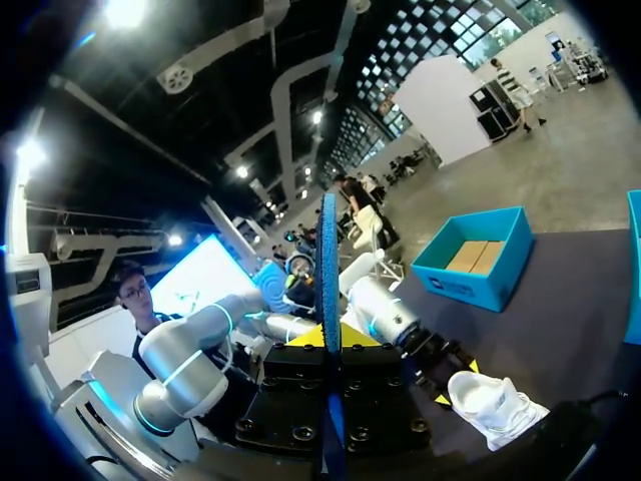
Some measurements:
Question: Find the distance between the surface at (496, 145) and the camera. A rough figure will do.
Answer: 138 in

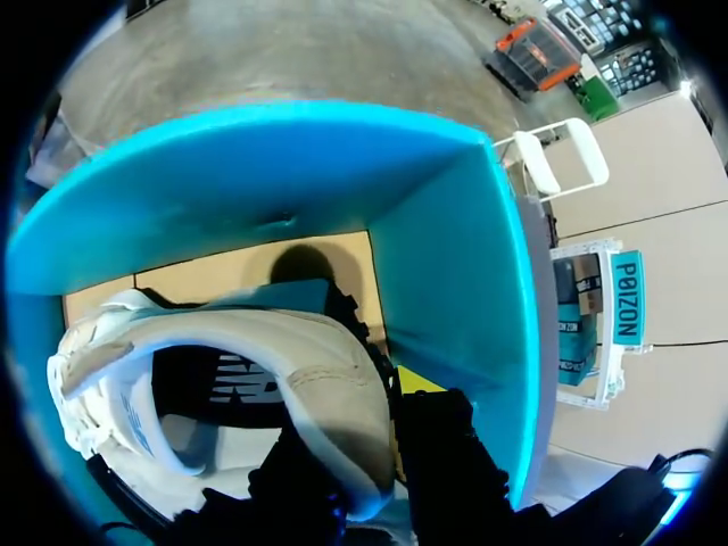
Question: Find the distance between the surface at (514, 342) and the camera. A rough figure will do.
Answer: 3 in

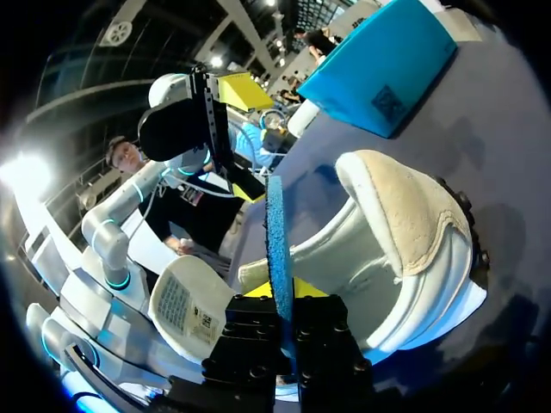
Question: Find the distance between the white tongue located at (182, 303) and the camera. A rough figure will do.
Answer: 4 in

